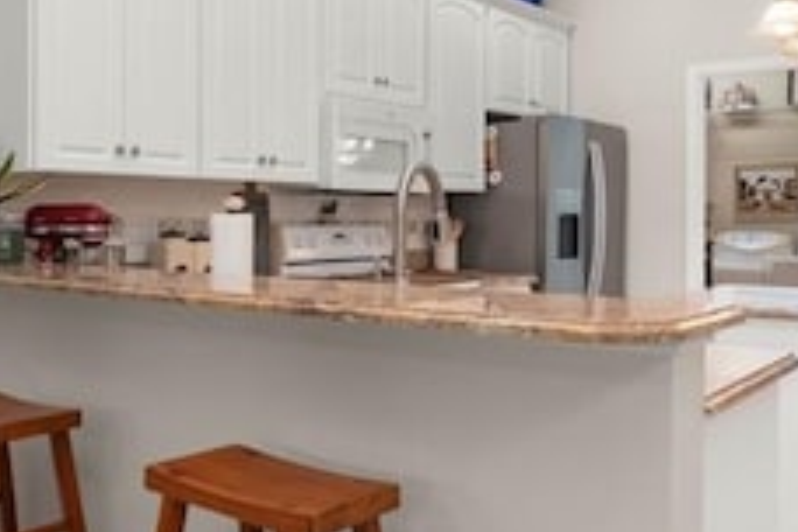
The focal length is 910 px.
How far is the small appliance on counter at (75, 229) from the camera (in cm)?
284.8
